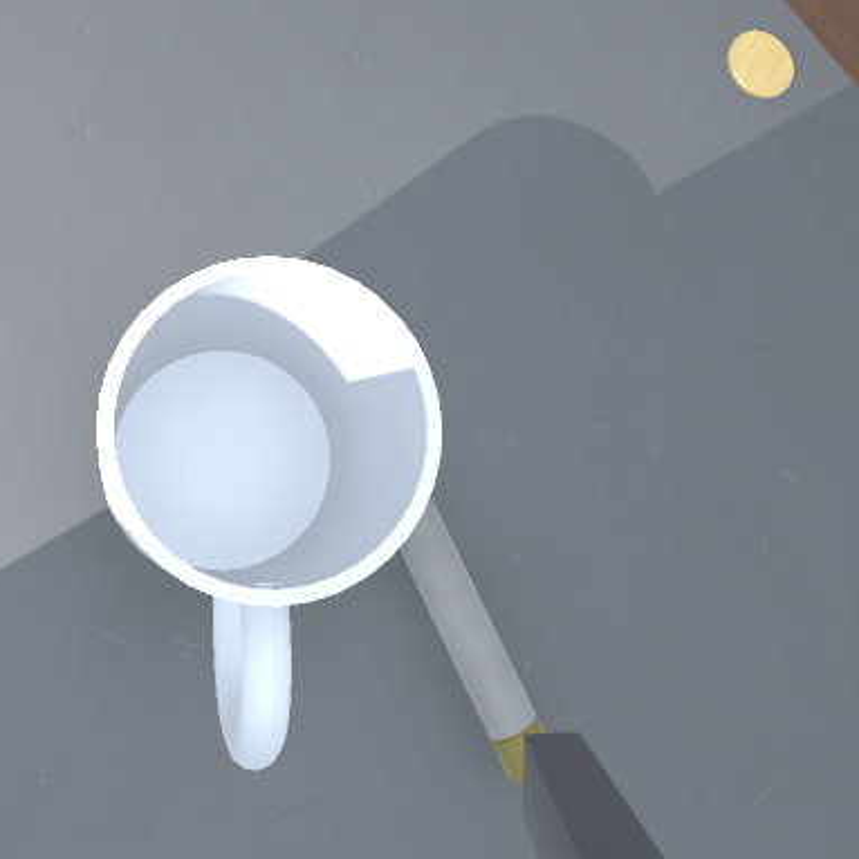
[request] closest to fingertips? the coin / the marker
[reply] the marker
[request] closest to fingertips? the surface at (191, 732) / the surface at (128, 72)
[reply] the surface at (191, 732)
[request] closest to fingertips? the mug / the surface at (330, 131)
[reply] the mug
